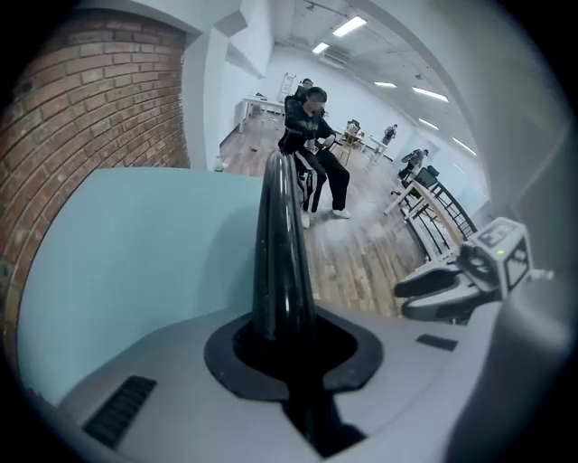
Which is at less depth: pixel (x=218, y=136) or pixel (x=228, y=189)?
pixel (x=228, y=189)
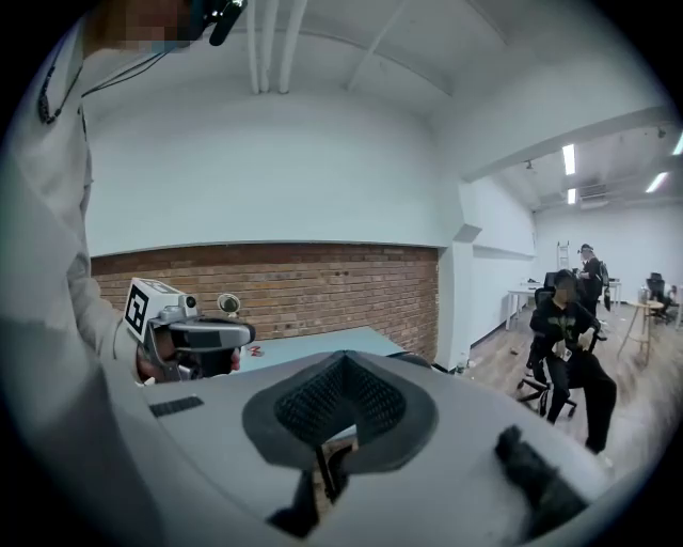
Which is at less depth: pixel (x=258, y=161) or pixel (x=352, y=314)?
pixel (x=258, y=161)
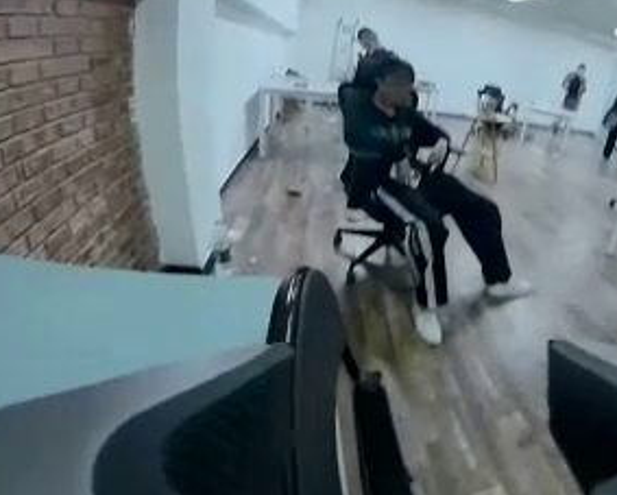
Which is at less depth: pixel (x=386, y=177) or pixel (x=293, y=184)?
pixel (x=386, y=177)
